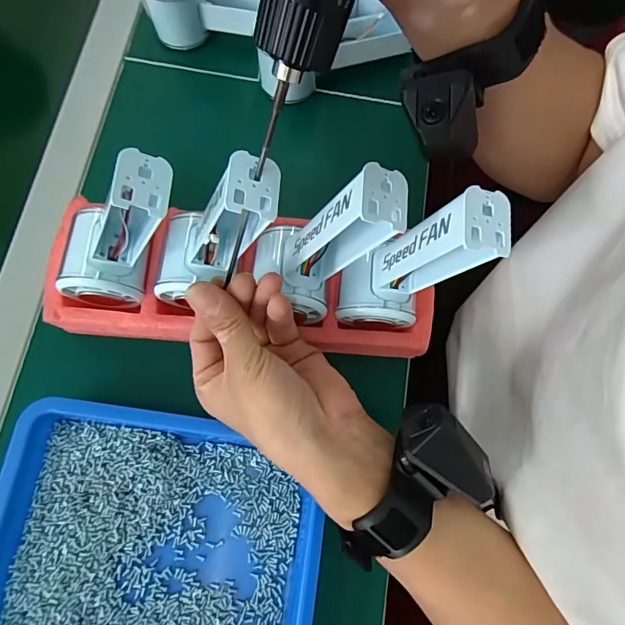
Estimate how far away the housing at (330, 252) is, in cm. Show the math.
Opposite edges: (397, 170), (284, 292)
Real span ≈ 10.2 cm
Apparent span = √((397 - 284)² + (292 - 170)²) = 166 px
Focal length ≈ 430 px
Depth = focal length × real span / apparent span = 430 × 10.2 / 166 = 26.4 cm
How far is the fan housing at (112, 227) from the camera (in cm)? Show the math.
Opposite edges: (137, 148), (92, 304)
Real span ≈ 9.7 cm
Apparent span = √((137 - 92)² + (304 - 148)²) = 162 px
Depth = focal length × real span / apparent span = 430 × 9.7 / 162 = 25.7 cm
